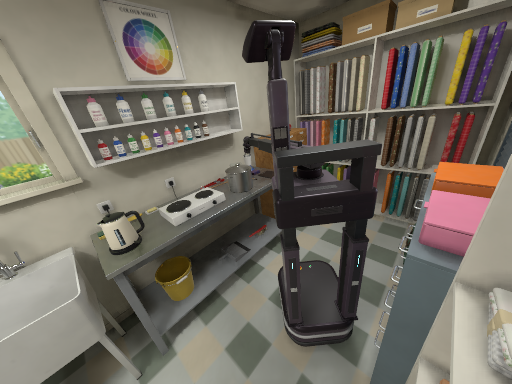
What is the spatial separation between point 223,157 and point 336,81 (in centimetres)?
163.6

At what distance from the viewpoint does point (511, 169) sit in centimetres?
33.2

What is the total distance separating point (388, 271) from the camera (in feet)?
5.879

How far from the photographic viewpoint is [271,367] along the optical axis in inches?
49.44

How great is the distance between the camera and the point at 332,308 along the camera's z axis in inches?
50.70

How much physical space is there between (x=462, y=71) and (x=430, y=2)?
68.3 centimetres

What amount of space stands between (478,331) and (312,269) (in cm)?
129.4

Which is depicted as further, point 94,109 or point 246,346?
point 246,346

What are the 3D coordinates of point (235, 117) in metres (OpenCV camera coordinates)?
(-0.216, -0.783, 1.971)

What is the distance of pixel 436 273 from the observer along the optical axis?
2.069 ft

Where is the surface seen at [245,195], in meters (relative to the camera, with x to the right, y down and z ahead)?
(-0.093, 0.031, 1.660)

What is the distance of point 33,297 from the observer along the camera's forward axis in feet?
3.755

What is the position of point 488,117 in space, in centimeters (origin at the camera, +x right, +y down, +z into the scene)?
(201.7, -64.6, 162.6)

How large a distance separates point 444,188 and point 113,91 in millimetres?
2030

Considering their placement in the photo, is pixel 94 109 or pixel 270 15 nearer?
pixel 94 109

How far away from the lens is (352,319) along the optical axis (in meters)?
1.204

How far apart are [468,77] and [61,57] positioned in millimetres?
2983

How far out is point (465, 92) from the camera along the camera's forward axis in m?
1.617

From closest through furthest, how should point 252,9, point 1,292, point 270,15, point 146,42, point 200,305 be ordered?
1. point 1,292
2. point 146,42
3. point 200,305
4. point 252,9
5. point 270,15

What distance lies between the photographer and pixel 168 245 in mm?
1251

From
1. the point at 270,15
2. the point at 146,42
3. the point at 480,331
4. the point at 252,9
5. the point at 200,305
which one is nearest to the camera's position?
the point at 480,331

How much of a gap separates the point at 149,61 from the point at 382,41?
229.4 cm

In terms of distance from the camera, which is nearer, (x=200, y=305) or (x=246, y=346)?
(x=246, y=346)
